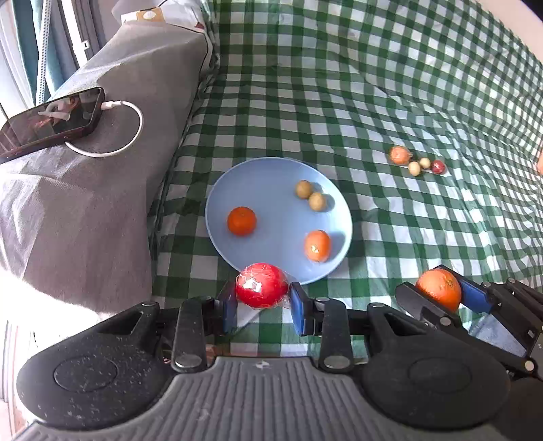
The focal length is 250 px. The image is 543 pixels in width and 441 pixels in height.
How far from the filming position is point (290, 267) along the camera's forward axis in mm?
311

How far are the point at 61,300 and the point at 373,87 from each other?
27.56 inches

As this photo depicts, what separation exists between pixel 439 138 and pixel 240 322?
24.66 inches

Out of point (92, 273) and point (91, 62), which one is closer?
point (92, 273)

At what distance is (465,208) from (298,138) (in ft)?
1.278

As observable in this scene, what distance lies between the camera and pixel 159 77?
0.289 m

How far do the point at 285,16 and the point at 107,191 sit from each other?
1.795ft

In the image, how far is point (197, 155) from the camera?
1.278ft

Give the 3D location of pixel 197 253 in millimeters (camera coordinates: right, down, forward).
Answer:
(-84, 34, 309)

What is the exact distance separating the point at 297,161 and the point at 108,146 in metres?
0.265

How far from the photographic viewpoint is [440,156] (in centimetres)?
46.9

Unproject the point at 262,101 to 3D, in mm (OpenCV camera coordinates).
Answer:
(-5, -257, 480)

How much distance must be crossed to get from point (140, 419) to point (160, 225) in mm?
305

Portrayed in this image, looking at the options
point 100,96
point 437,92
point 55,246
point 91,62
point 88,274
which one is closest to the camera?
point 55,246

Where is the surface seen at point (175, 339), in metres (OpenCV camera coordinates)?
(-0.027, 0.035, 0.069)

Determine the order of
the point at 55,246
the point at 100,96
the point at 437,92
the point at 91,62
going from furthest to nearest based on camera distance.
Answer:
the point at 437,92, the point at 91,62, the point at 100,96, the point at 55,246

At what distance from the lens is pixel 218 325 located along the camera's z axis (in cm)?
10.0

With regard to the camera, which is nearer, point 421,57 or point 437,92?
point 421,57

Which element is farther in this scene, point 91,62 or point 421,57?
point 421,57

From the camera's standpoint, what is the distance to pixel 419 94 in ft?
1.816

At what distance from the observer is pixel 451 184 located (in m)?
0.442

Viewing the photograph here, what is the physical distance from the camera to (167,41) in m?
0.312

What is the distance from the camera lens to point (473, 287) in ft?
0.407
